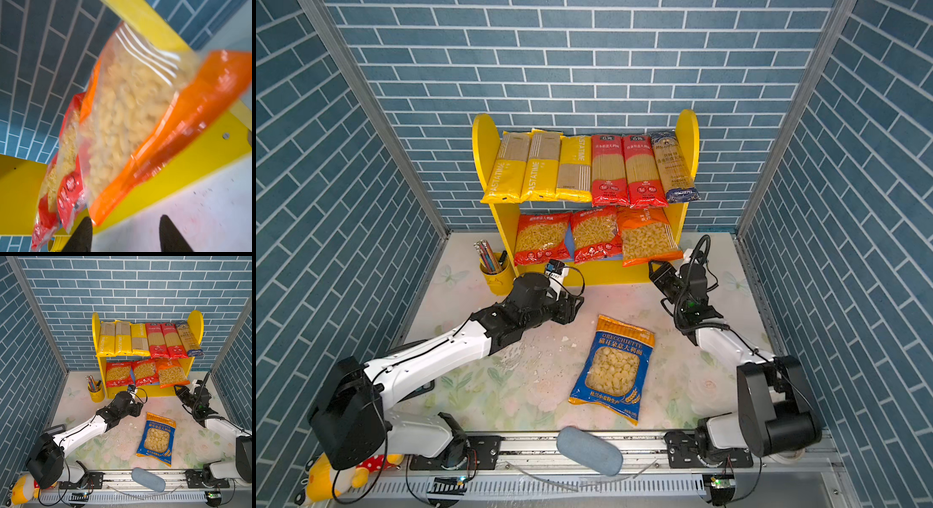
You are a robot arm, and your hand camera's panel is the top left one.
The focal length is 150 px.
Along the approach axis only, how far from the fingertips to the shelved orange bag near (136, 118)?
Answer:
5.5 centimetres along the approach axis.
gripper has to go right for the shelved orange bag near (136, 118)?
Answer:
Yep
